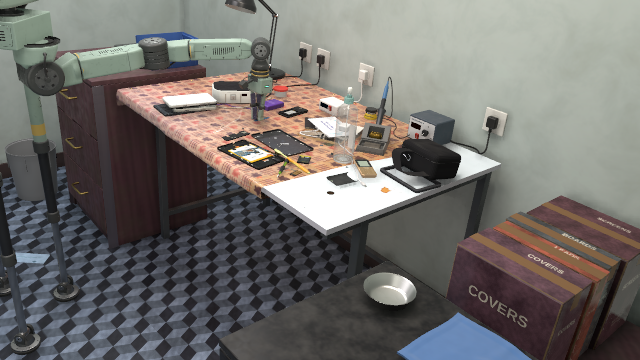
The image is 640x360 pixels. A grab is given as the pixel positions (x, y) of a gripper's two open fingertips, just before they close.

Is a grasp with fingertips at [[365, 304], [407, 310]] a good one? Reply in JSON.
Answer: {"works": true}

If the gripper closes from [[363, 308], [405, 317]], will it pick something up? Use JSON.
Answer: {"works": false, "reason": "slips"}

